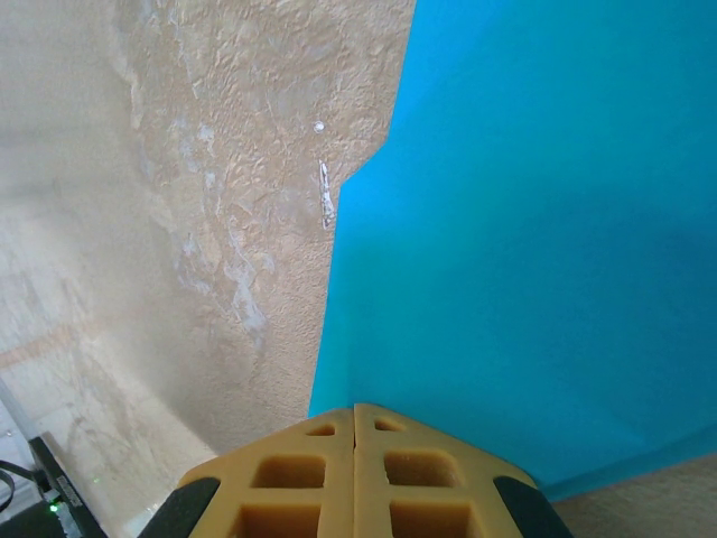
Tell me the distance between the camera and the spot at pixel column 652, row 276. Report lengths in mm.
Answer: 50
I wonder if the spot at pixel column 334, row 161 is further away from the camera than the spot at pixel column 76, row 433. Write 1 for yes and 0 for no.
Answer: 0
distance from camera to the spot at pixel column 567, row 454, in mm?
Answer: 63
